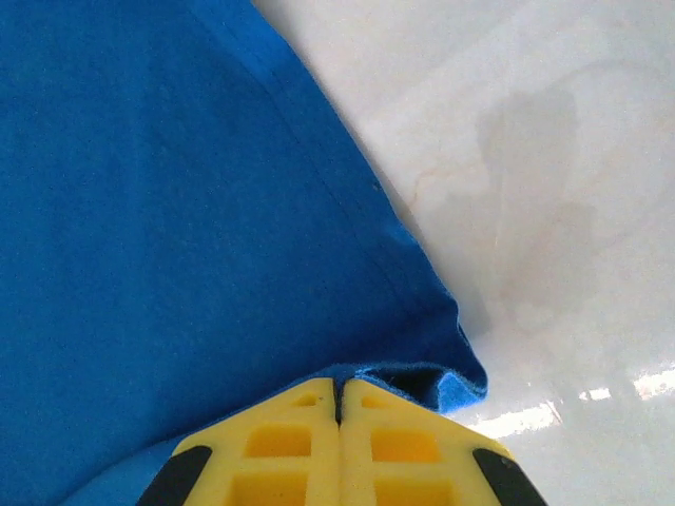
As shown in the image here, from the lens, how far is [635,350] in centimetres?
13.1

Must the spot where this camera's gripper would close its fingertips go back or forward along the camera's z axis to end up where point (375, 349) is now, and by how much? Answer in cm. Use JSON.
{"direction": "forward", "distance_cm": 6.6}

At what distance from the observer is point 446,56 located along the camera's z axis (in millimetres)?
130

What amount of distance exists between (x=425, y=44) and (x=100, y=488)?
0.280 metres

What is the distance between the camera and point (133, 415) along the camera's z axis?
21.8 cm

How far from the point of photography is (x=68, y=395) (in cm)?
23.6

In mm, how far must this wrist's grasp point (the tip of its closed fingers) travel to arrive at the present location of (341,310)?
71

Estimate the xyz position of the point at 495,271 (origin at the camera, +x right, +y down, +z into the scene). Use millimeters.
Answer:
(54, 6, 141)

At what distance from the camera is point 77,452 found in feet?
0.803

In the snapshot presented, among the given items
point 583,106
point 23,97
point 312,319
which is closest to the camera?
point 583,106

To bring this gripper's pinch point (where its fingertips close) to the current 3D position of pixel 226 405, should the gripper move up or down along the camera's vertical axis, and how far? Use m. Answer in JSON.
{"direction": "down", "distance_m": 0.038}

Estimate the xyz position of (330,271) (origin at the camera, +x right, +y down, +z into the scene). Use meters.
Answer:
(-0.002, 0.007, 0.162)

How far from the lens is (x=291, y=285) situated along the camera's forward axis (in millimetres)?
169

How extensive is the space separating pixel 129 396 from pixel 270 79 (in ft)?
0.575

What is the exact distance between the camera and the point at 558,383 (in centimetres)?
14.2

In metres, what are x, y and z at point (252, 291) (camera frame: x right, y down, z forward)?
(-0.035, 0.016, 0.176)

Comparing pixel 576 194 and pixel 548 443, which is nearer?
pixel 576 194

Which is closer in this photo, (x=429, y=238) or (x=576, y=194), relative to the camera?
(x=576, y=194)

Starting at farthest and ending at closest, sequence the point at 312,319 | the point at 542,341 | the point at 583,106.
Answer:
the point at 312,319 → the point at 542,341 → the point at 583,106

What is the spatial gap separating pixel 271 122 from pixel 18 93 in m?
0.138

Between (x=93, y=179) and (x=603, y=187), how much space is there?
0.210 metres

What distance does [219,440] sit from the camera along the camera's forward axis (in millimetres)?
65

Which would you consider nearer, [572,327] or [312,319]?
[572,327]

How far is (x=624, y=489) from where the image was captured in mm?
143

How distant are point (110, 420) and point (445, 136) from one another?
226 mm

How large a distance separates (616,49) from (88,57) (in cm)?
20.0

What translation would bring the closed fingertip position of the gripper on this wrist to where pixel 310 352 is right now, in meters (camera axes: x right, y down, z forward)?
(-0.012, 0.008, 0.079)
